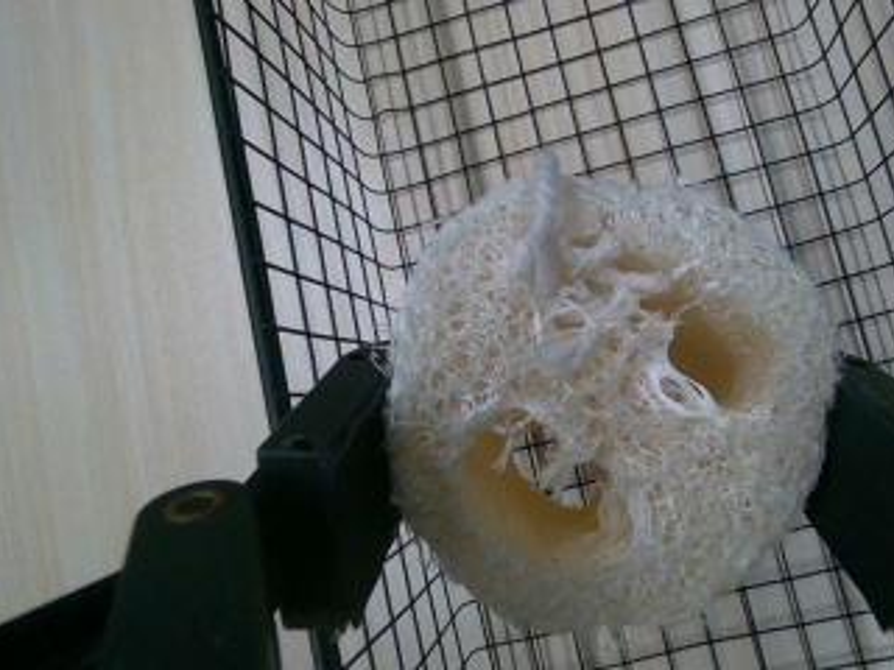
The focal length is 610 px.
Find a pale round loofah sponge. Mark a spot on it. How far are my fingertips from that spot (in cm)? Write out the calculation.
Where the fingertips would meet: pixel (586, 370), depth: about 11.2 cm
Pale round loofah sponge: pixel (616, 330), depth: about 6.6 cm
Forward = object depth - fingertip depth = 6.6 - 11.2 = -4.6 cm
Right of the fingertips: about 0.0 cm
Down from the fingertips: about -0.7 cm
Distance = sqrt(forward^2 + right^2 + down^2) = sqrt((-4.6)^2 + 0.0^2 + (-0.7)^2) = 4.7 cm
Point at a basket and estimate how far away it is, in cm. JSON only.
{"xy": [859, 118], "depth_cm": 18.1}
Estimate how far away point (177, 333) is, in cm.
20.5
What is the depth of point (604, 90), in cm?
19.2
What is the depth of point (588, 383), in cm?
6.6
